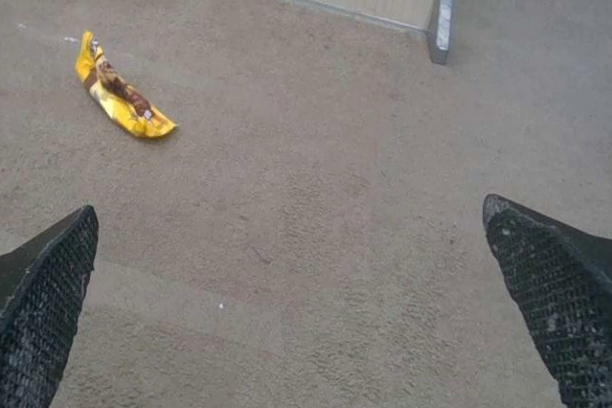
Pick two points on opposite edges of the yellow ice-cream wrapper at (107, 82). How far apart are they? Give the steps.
True size ≈ 19.4 cm
Edges: (79, 52), (158, 137)
Size in the image = √((158 − 79)² + (137 − 52)²) = 116 px
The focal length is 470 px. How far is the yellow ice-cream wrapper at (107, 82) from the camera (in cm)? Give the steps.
Distance = focal length × true size ÷ size in the image = 470 × 19.4 ÷ 116 = 78.6 cm
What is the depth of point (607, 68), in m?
1.243
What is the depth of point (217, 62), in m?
0.914
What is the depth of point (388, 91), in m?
0.941
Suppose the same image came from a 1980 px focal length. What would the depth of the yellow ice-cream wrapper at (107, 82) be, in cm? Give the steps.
Distance = focal length × true size ÷ size in the image = 1980 × 19.4 ÷ 116 = 331.1 cm
